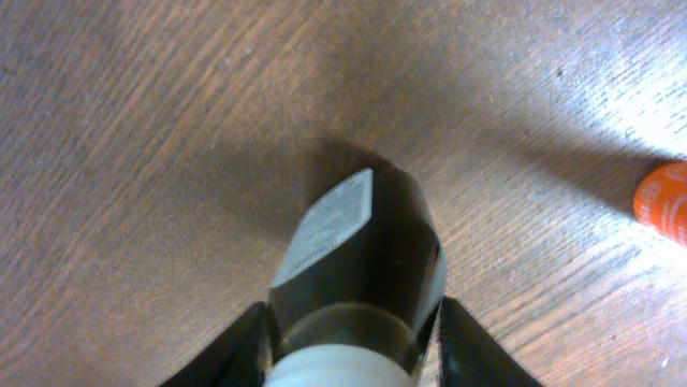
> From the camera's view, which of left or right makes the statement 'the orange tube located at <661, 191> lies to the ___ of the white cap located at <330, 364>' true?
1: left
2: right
2
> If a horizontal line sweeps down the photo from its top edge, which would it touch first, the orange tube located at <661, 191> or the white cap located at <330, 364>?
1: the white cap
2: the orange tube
2
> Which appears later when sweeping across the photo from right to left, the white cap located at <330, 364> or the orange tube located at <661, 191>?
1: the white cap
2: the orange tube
1
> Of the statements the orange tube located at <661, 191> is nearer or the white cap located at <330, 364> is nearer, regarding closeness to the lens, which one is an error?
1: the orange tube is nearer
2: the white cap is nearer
1
